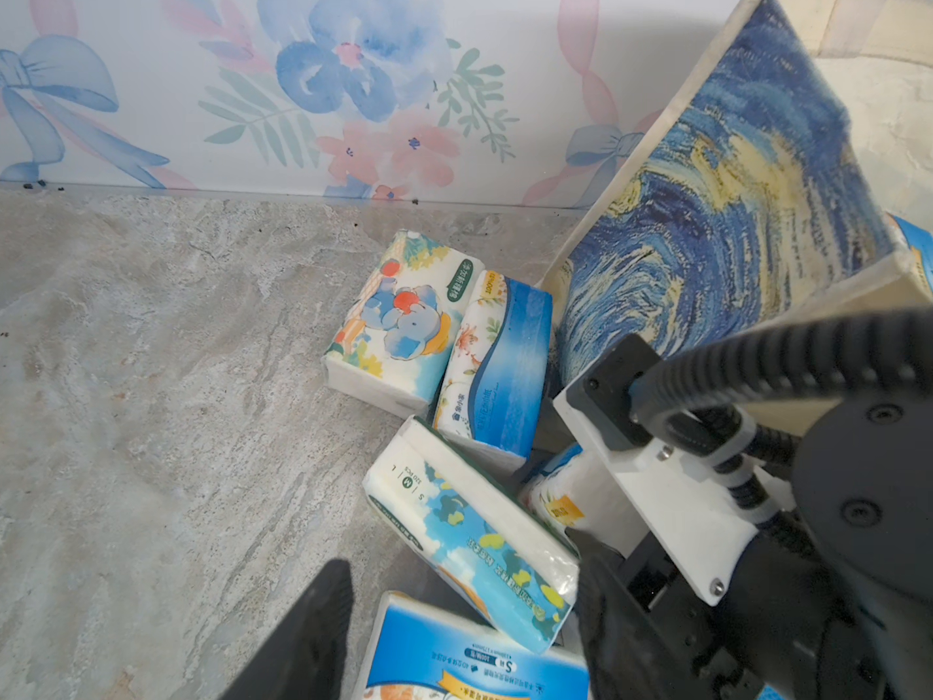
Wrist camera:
Which is closer: the orange-print pack at (472, 668), the blue floral pack at (500, 359)? -> The orange-print pack.
Which is closer: the elephant-print pack at (398, 321), the cloud-print pack at (472, 537)? -> The cloud-print pack.
How long do you think the cloud-print pack at (472, 537) is? In inches, please. -> 5.5 in.
